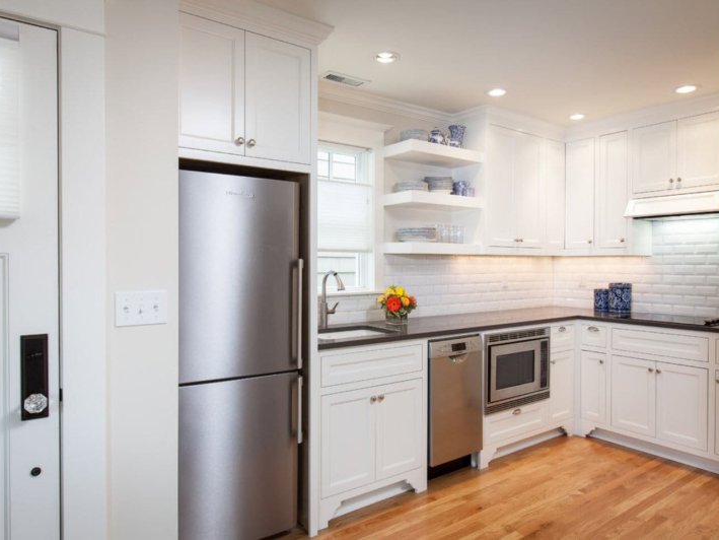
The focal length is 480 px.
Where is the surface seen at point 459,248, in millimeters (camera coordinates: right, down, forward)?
(775, -168, 3754)

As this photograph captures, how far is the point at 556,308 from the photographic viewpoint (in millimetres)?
4671

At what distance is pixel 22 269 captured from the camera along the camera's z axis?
1582mm

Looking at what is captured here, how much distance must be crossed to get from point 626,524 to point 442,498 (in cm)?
99

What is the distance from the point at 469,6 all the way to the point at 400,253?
1697mm

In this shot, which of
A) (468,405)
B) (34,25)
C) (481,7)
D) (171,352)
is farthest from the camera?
(468,405)

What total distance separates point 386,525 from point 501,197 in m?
2.61

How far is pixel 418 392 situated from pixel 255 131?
1788mm

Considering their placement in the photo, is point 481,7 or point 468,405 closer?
point 481,7

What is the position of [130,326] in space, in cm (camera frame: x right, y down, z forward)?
(-88, 22, 184)

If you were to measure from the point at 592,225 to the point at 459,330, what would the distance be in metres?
1.97

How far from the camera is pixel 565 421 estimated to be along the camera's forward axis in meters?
3.97

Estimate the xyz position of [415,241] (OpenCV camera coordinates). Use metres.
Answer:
(0.41, -0.22, 3.61)

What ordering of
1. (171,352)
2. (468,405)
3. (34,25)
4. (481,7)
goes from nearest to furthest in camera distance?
(34,25), (171,352), (481,7), (468,405)

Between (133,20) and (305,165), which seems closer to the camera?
(133,20)

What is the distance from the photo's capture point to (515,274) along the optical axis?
462 cm

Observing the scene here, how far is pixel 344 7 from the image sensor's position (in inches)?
93.5

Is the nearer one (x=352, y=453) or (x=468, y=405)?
(x=352, y=453)

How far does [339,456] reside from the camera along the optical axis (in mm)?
2639

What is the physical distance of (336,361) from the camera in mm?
2626

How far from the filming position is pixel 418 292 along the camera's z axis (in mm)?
3877

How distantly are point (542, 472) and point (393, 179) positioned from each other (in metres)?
2.34

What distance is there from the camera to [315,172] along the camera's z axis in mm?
2578
